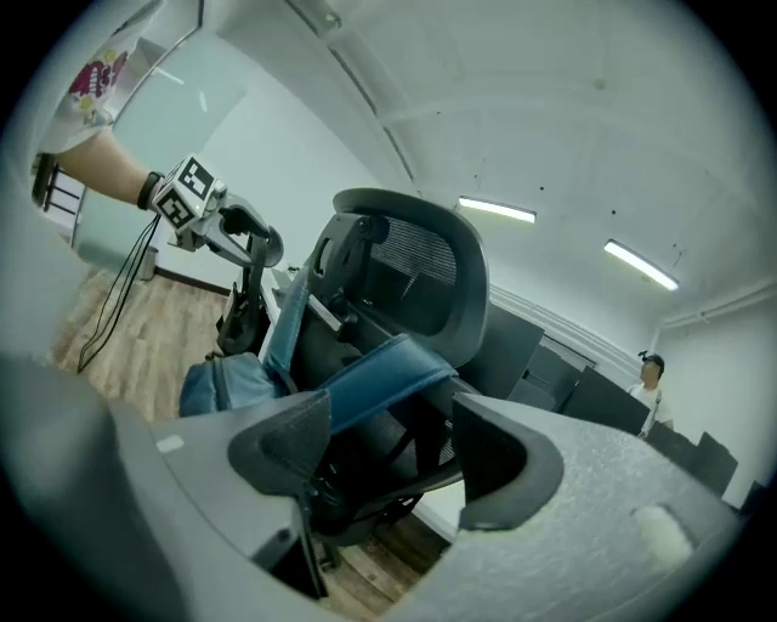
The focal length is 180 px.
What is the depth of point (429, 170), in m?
2.799
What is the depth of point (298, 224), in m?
2.081
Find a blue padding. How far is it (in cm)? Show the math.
Location: (401, 368)
Endpoints: (369, 354), (394, 404)
Apparent size = √((394 − 369)² + (404 − 354)²) = 56 px
Real size ≈ 5.5 cm
Depth = focal length × real size / apparent size = 180 × 5.5 / 56 = 17.7 cm
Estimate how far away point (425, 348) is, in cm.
18.3
